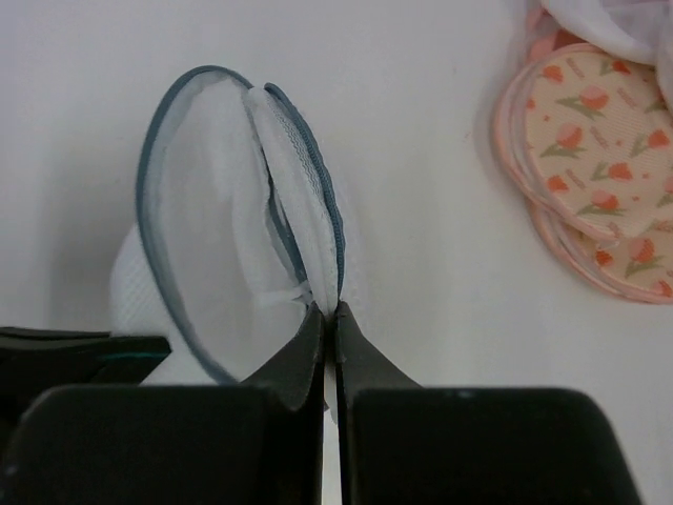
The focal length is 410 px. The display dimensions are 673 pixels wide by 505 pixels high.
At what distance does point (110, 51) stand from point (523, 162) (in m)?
0.354

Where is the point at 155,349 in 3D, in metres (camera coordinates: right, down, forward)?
(-0.100, 0.053, 0.227)

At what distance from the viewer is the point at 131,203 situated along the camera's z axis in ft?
1.032

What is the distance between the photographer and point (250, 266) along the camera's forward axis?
19.4 centimetres

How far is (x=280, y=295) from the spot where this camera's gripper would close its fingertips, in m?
0.044

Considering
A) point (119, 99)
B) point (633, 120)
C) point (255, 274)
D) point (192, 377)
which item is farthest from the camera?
point (633, 120)

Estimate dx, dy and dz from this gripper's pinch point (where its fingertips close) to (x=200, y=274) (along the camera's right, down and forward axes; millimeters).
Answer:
(-67, -10, 62)

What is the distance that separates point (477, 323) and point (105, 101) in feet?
1.171

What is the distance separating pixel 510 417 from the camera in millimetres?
32

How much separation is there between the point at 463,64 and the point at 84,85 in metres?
0.340

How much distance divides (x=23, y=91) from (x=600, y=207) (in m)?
0.469

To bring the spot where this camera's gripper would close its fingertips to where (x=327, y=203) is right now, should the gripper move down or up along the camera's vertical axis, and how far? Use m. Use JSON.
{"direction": "up", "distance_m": 0.041}

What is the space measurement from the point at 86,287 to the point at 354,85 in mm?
278

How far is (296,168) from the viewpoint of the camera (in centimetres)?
16.8

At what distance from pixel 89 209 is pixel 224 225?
0.172m

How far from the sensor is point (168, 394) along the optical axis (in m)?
0.034

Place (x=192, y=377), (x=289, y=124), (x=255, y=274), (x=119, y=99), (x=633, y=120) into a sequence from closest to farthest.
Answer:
(x=289, y=124) → (x=255, y=274) → (x=192, y=377) → (x=119, y=99) → (x=633, y=120)

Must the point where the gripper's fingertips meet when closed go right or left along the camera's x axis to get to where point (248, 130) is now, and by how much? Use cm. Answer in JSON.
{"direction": "left", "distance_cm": 3.6}

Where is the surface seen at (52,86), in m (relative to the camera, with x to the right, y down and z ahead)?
(-0.223, -0.131, 0.320)

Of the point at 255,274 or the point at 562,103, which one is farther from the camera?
the point at 562,103

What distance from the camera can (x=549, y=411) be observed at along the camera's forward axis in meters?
0.033

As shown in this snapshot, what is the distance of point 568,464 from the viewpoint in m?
0.030

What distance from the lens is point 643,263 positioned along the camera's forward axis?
0.361m

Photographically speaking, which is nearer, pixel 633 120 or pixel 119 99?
pixel 119 99

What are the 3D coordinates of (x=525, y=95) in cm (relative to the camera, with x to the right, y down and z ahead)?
(16.2, -13.5, 34.6)

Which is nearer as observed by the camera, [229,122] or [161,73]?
[229,122]

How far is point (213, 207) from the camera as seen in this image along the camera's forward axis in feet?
0.655
